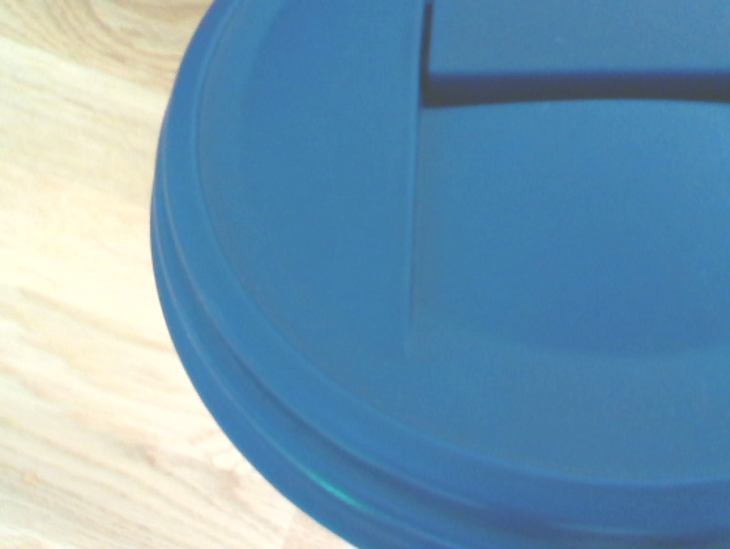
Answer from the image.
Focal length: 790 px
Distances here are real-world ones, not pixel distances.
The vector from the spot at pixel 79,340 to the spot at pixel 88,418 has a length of 0.036 metres.
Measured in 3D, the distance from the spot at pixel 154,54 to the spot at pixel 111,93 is 0.026 metres.
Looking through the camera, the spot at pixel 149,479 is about 0.363 metres away.
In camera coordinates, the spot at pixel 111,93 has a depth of 0.358 metres.
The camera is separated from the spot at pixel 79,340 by 0.360 metres.
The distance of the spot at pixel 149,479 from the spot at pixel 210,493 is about 0.028 metres.
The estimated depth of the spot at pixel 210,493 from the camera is 0.365 metres.
